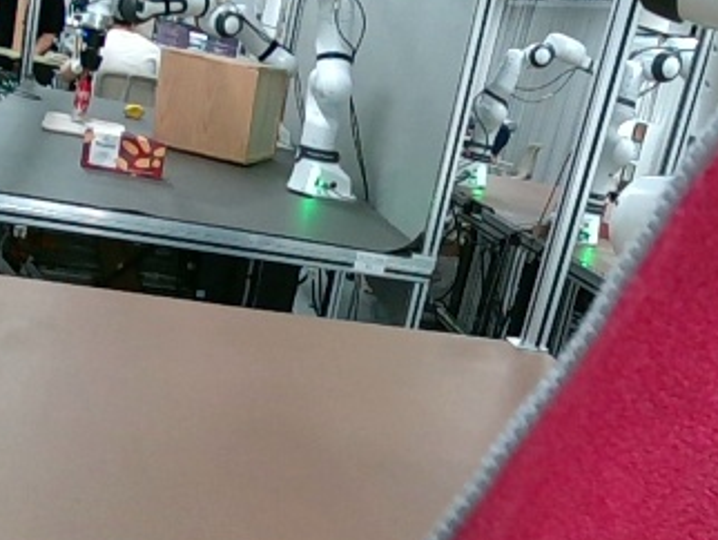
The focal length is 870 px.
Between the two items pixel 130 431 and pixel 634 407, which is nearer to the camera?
pixel 634 407

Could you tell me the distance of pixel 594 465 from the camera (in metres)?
0.161

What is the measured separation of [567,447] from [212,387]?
3.365ft

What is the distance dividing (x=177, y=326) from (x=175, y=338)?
0.050 m

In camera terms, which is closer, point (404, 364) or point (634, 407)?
point (634, 407)

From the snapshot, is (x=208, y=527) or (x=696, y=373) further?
(x=208, y=527)

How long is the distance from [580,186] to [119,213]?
1.142m

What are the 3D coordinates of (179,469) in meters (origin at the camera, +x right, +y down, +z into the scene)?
(-0.188, 0.211, 0.913)

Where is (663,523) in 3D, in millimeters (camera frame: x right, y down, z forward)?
(59, 49, 163)

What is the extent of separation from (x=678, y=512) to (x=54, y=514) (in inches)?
28.81

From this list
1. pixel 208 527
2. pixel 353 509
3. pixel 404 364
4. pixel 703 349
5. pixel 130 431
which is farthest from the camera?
pixel 404 364

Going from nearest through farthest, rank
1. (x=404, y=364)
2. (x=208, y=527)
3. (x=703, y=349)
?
(x=703, y=349) < (x=208, y=527) < (x=404, y=364)

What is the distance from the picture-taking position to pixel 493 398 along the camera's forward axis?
4.385 ft

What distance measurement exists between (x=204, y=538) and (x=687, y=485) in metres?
0.696

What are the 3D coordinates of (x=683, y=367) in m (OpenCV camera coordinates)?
(0.061, 0.018, 0.160)

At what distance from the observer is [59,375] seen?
108.3 cm

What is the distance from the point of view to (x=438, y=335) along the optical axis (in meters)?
1.609

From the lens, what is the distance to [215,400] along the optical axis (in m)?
1.109

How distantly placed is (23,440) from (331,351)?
0.578 metres

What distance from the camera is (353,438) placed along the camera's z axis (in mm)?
1078

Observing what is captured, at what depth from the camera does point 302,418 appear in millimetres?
1108

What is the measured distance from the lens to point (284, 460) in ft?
3.228

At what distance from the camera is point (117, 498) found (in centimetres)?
83.4
